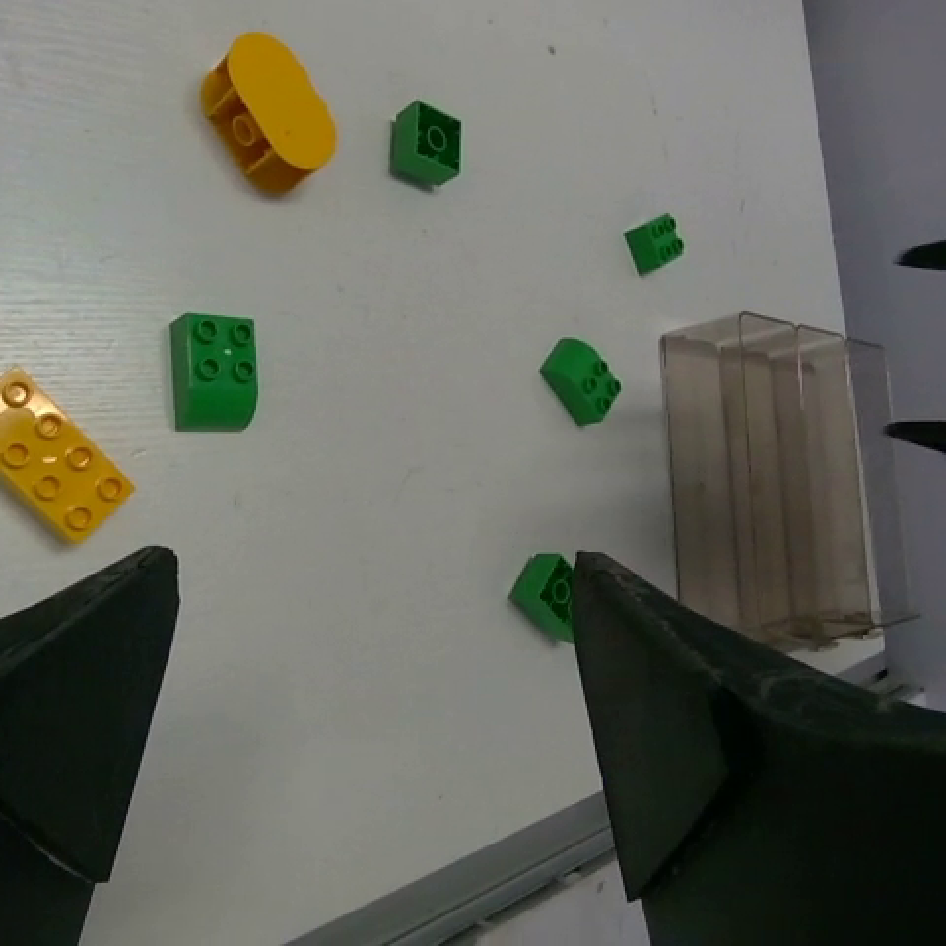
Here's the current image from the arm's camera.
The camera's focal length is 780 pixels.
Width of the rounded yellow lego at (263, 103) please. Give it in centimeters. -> 4.8
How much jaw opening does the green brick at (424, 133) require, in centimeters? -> 3.9
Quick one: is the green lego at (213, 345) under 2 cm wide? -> no
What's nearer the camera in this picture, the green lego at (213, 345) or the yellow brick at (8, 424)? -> yellow brick
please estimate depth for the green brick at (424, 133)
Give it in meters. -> 0.409
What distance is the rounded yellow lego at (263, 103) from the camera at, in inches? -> 13.4
